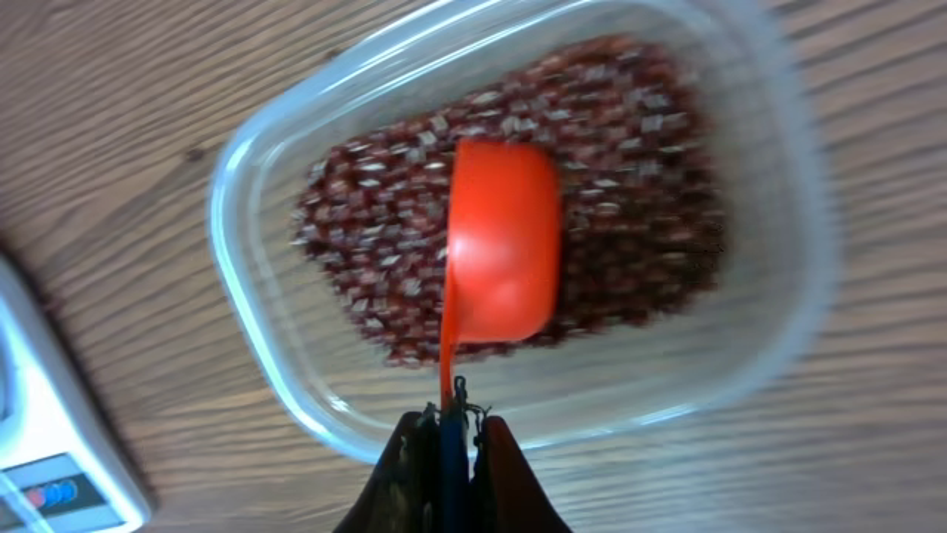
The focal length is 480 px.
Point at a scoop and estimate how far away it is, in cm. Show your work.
Position in the image: (500, 280)
Endpoints: (446, 273), (557, 280)
Apparent size = sqrt((557 - 446)^2 + (280 - 273)^2) = 111 px
True size: about 3.3 cm
Depth = focal length * true size / apparent size = 480 * 3.3 / 111 = 14.3 cm
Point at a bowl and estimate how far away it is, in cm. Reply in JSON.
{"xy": [626, 378], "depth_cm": 20.1}
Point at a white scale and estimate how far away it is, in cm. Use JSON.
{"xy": [70, 487], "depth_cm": 27.3}
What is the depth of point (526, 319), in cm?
13.7
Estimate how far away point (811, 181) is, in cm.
16.8
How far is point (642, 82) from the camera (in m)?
0.139
